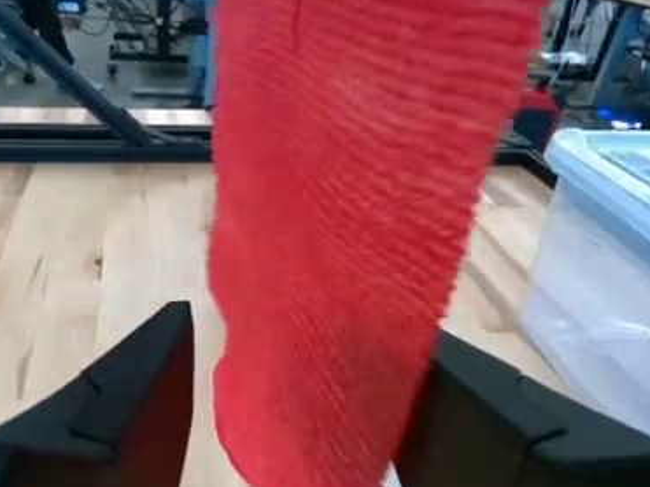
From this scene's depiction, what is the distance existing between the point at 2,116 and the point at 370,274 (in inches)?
31.01

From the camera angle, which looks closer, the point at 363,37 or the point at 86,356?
the point at 363,37

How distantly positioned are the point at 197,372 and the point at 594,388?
0.917 ft

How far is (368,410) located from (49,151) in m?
0.634

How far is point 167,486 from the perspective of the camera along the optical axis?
0.078 metres

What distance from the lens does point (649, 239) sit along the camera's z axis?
34.7cm

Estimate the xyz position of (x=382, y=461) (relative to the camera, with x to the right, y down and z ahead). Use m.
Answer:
(0.009, 0.035, 0.093)

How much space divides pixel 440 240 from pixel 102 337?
1.247 ft

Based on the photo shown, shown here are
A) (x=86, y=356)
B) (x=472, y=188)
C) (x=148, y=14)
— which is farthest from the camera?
(x=148, y=14)

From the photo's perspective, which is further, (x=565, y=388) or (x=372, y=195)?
(x=565, y=388)

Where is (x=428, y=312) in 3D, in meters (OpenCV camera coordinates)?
(0.013, 0.009, 0.076)

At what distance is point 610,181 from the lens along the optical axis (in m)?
0.381

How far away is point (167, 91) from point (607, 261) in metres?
2.988

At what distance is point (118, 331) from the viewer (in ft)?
1.340

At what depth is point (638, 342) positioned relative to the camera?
389 millimetres

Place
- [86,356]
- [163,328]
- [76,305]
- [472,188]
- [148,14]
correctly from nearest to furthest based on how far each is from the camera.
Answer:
1. [472,188]
2. [163,328]
3. [86,356]
4. [76,305]
5. [148,14]

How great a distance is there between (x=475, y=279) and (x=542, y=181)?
0.278 meters

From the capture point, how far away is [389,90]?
0.072 m

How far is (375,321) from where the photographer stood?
0.086m

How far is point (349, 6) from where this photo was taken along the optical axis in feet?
0.249

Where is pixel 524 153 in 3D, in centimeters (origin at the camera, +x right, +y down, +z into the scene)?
(25.9, -12.0, 80.1)

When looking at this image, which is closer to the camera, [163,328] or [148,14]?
[163,328]

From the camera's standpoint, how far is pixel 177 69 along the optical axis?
336.2 centimetres
